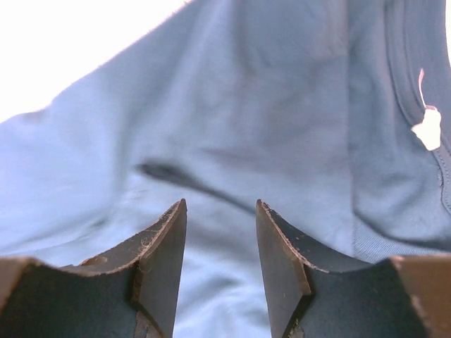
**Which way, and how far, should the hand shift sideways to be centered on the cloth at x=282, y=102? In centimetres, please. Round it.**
right: 4 cm

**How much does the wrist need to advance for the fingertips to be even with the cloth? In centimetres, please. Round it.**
approximately 6 cm

